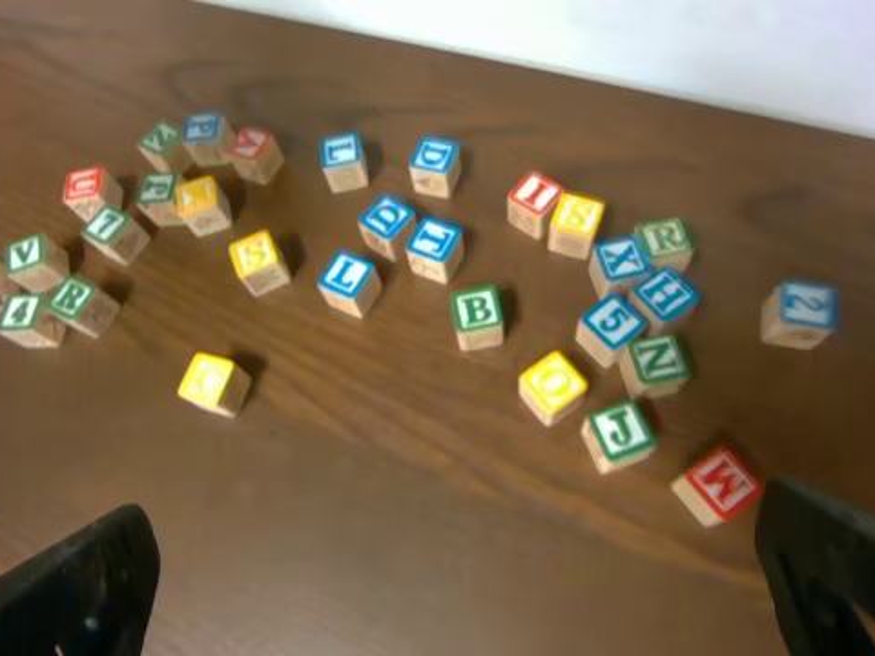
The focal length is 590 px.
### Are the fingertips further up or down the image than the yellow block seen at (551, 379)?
down

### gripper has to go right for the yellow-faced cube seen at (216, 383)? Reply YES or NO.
NO

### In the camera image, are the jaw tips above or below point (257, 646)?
above

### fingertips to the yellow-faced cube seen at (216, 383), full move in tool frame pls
left by 0.146 metres, then down by 0.122 metres, then forward by 0.259 metres

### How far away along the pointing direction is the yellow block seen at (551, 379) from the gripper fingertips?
approximately 0.240 metres

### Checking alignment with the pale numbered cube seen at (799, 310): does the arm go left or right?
right

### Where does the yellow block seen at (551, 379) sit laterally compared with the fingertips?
right by 0.066 metres

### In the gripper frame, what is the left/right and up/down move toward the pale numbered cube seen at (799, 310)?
right by 0.217 metres, then down by 0.069 metres

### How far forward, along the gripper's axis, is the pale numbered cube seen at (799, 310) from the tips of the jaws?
approximately 0.258 metres

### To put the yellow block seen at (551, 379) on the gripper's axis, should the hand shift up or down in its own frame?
down

